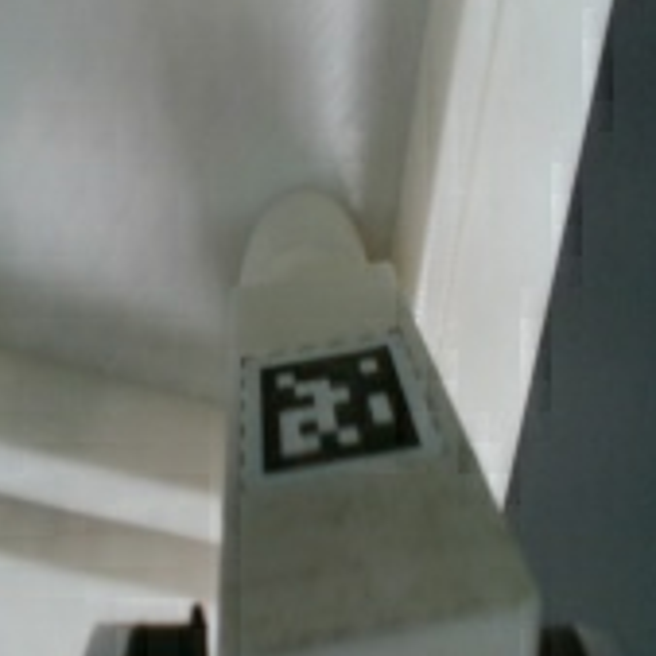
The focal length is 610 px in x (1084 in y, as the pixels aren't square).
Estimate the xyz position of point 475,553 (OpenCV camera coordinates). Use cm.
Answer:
(1.5, 1.3, 6.4)

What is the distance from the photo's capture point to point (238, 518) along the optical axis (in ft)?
0.250

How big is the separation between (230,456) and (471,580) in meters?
0.037

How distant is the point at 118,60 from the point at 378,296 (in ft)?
0.227

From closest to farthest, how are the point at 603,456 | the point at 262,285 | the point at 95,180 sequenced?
the point at 262,285
the point at 95,180
the point at 603,456

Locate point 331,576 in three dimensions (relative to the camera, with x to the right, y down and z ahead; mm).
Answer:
(0, 16, 69)

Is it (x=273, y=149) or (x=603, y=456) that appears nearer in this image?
(x=273, y=149)

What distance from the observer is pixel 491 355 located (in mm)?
132

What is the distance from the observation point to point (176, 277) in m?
0.150

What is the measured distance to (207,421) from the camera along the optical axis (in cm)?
15.2

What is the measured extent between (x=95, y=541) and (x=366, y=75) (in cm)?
8.6

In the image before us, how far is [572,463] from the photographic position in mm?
173

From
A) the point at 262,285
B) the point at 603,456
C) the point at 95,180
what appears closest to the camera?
the point at 262,285

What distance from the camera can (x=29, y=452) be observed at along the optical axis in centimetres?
13.0

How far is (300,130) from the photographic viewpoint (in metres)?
0.146

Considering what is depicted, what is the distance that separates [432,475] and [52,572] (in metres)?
0.094

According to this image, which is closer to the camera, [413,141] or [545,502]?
[413,141]

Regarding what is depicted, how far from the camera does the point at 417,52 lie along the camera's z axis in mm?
145

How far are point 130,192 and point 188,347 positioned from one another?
0.084 feet

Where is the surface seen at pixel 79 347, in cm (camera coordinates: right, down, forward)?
(-6.2, 0.3, 15.1)

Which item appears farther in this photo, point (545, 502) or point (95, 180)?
point (545, 502)

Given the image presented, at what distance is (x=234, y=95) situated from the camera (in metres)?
0.143
